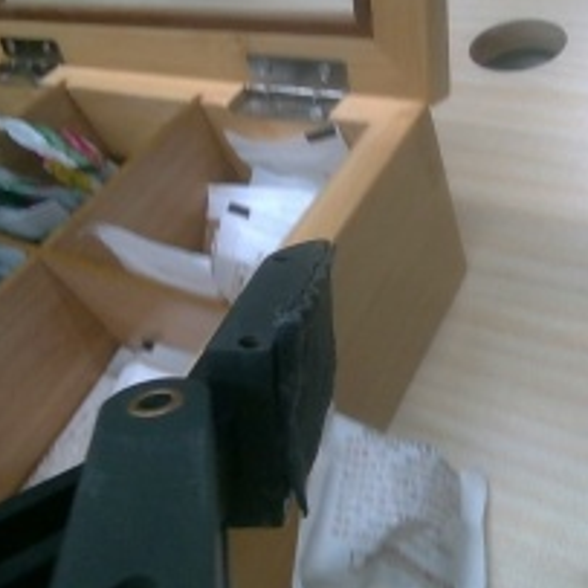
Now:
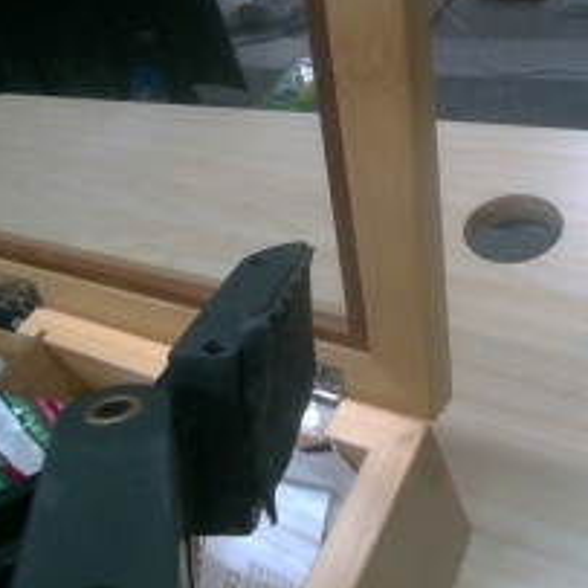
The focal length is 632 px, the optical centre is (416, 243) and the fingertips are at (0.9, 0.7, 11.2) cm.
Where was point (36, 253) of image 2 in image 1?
[58, 9]
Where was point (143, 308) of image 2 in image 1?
[160, 42]
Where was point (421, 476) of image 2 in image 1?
[417, 157]
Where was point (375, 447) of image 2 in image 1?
[373, 122]
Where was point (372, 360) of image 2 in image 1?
[376, 49]
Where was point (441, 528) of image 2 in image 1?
[438, 233]
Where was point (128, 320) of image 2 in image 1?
[146, 59]
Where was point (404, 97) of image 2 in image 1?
out of view
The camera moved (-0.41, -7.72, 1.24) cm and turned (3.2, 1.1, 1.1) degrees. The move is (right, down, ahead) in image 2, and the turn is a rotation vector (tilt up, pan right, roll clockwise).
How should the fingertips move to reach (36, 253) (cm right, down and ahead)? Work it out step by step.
In image 1: (58, 9)
Lens distortion: small
With the camera's turn undone = (58, 9) rotated by (-3.2, -1.1, -1.1) degrees = (45, 53)
Parallax in y = 53 - 253 = -200 px
Pixels from centre = 53 - 243 = -190 px
Depth = (focal length * move down - pixels from centre * move ahead) / parallax = (632 * (-7.72) - (-190) * 1.24) / (-200) = (-4879.04 - (-235.6)) / (-200) = -4643.44 / (-200) = 23.2 cm
Right of the camera ~ -14.1 cm
Down from the camera ~ 0.4 cm
Offset = (right, down, depth) - fingertips = (-14.1, 0.4, 23.2) - (0.9, 0.7, 11.2) = (-15.0, -0.3, 12.0) cm
Is that point where the fingertips would close? no
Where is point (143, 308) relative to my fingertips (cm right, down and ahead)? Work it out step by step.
In image 1: (160, 42)
Lens distortion: small
With the camera's turn undone = (160, 42) rotated by (-3.2, -1.1, -1.1) degrees = (146, 84)
Parallax in y = 84 - 308 = -224 px
Pixels from centre = 84 - 243 = -159 px
Depth = (focal length * move down - pixels from centre * move ahead) / parallax = (632 * (-7.72) - (-159) * 1.24) / (-224) = (-4879.04 - (-197.16)) / (-224) = -4681.88 / (-224) = 20.9 cm
Right of the camera = (x - centre x) * depth / focal length = (143 - 416) * 20.9 / 632 = -9.0 cm
Down from the camera = (y - centre y) * depth / focal length = (308 - 243) * 20.9 / 632 = 2.1 cm
Offset = (right, down, depth) - fingertips = (-9.0, 2.1, 20.9) - (0.9, 0.7, 11.2) = (-9.9, 1.4, 9.7) cm
Is that point where the fingertips would close? no
